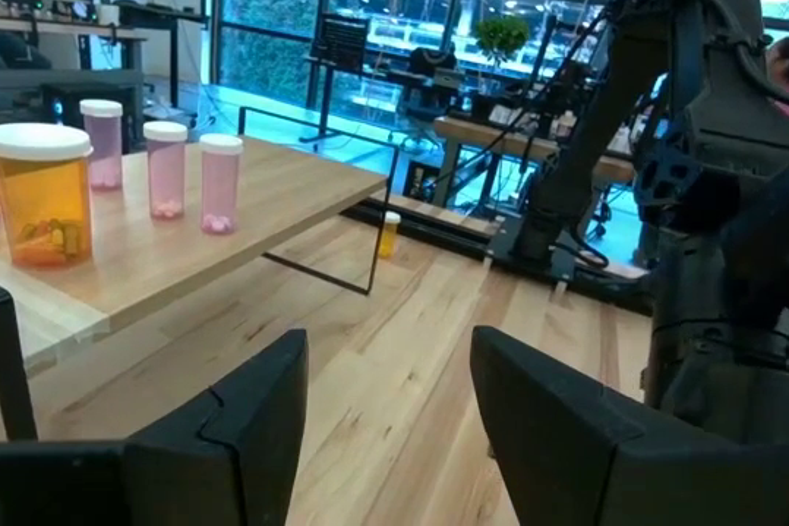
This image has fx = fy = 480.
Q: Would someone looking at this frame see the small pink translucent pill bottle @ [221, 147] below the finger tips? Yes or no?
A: No
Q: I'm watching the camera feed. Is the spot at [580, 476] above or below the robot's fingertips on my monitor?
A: Below
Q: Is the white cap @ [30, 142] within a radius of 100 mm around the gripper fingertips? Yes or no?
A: No
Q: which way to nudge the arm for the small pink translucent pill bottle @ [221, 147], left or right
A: left
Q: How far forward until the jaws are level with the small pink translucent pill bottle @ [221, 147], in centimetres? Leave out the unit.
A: 20.4
